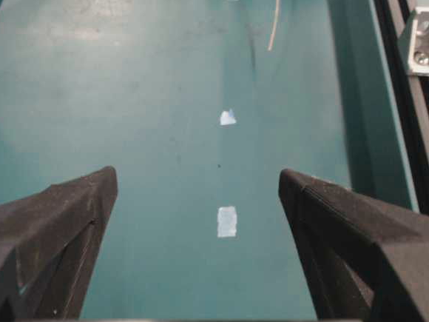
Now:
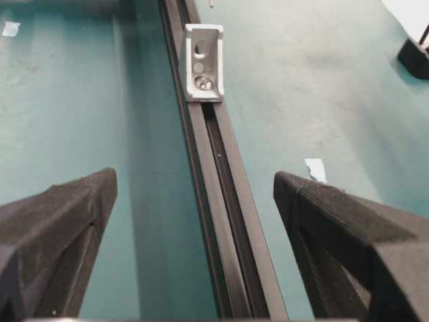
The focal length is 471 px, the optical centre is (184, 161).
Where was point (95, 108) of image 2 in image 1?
[312, 70]
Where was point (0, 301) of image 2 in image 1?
on the gripper
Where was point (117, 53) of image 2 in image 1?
[327, 17]
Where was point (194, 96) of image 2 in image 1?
[414, 71]
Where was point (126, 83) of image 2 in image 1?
[337, 47]
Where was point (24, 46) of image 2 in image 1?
[248, 9]
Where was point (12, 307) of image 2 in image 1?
on the gripper
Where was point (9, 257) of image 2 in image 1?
on the gripper
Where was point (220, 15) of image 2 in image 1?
out of view
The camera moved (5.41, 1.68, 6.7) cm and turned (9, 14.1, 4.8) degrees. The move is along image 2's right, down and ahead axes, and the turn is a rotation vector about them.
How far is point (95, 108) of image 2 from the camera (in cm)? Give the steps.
Match in image 1: (312, 70)
Lens distortion: small
Corrected for the turn = (312, 70) rotated by (-9, -14.1, -4.8) degrees = (187, 142)
Shift in x = 187 - 95 = 92 px
Pixels from centre = 187 - 184 = 3 px
Depth = (focal length * move right - pixels from centre * move ahead) / shift = (471 * 5.41 - 3 * 6.7) / 92 = (2548.11 - 20.1) / 92 = 2528.01 / 92 = 27.5 cm
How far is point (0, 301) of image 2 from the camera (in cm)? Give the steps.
Match in image 1: it moves with the camera, so can't triangulate
Estimated depth ~ 8.8 cm
